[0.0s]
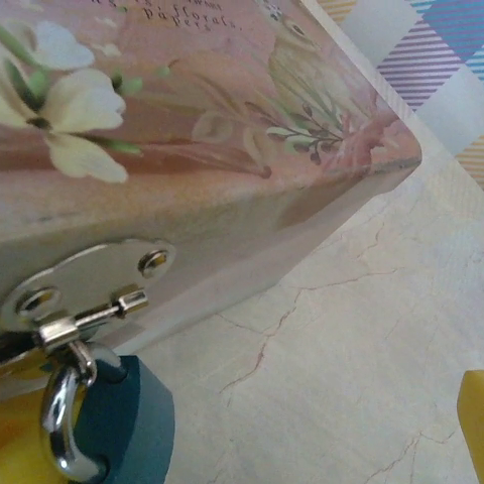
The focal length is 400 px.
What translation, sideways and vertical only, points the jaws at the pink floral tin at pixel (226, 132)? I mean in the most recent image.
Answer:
left: 0.5 inches, then up: 2.3 inches
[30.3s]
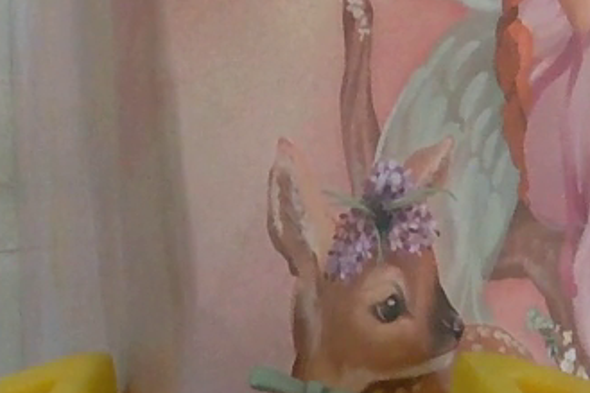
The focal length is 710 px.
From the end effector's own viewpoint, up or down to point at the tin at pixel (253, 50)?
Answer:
up
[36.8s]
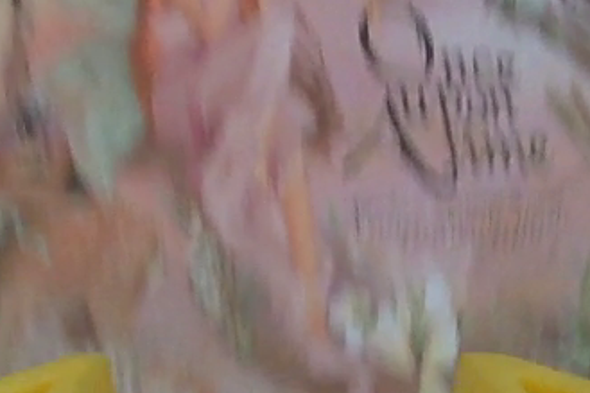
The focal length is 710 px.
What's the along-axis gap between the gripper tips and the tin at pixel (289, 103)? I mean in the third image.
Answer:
4.2 inches
